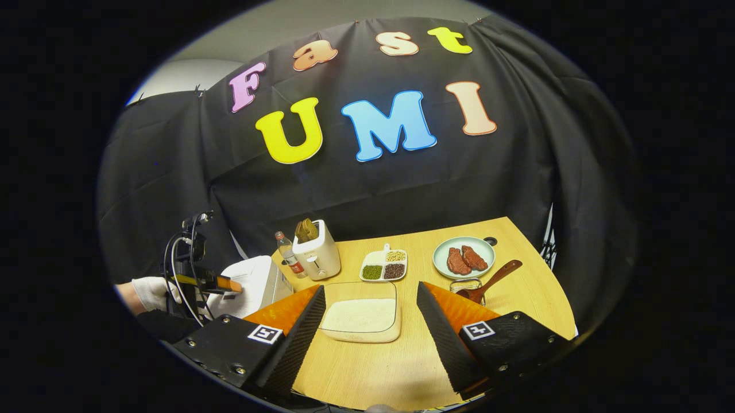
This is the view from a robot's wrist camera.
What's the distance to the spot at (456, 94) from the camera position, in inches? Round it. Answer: 23 in
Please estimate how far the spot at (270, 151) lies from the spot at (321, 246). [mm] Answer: 577 mm
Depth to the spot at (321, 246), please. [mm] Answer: 570 mm
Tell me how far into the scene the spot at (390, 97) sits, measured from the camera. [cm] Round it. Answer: 63 cm
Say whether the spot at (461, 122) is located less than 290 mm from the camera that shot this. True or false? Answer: false
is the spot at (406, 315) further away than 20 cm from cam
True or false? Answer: true
